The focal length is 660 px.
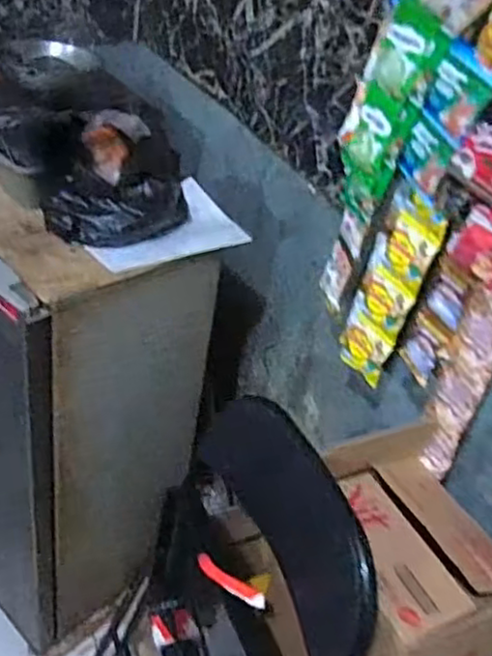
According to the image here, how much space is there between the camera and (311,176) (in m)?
1.463

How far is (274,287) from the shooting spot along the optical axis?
167.7 centimetres

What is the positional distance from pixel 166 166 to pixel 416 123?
414mm

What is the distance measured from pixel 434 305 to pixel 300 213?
0.554m

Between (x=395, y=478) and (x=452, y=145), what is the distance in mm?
495

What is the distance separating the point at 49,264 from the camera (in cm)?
103.9

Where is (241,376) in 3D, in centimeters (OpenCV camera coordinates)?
(-2.4, 13.4, 183.9)

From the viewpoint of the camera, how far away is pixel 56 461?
3.895 ft

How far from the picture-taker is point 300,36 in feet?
4.693

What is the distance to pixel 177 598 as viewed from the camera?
129.9cm

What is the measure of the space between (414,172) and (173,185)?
40.4cm

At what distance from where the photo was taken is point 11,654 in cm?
150.6

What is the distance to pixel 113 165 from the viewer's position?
105.2cm

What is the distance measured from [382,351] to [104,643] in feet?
3.204

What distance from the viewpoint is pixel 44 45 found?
5.526 feet

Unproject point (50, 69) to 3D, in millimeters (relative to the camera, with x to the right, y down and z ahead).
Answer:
(-526, -690, 1712)

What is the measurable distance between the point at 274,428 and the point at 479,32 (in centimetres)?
59.3

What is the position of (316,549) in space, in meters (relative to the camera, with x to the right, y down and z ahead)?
(0.088, 0.295, 0.901)
